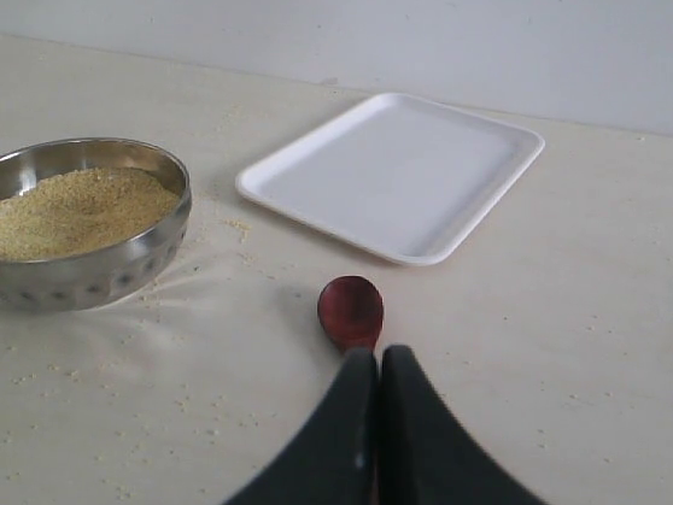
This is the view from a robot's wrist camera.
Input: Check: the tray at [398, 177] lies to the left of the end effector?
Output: nope
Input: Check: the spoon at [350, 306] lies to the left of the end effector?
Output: yep
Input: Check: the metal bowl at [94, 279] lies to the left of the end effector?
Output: yep
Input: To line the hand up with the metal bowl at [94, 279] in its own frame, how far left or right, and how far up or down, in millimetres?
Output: You'd move 156 mm to the left and 68 mm down.
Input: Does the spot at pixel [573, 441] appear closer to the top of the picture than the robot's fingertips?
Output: Nope.
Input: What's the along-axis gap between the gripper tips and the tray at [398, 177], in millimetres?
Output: About 414 mm, forward only.
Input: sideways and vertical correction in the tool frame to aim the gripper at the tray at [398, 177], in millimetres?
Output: The sideways and vertical offset from the gripper's axis to the tray at [398, 177] is 18 mm to the right and 70 mm down.
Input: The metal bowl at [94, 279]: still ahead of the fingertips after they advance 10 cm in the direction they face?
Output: yep
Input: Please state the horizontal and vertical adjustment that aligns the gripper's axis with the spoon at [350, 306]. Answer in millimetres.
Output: To center the spoon at [350, 306] on the tool axis, the gripper moves 18 mm to the left and 105 mm down.
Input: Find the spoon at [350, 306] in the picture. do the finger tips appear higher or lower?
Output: The finger tips are lower in the picture.
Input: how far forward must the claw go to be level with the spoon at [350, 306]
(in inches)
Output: Something like 9.2 in.
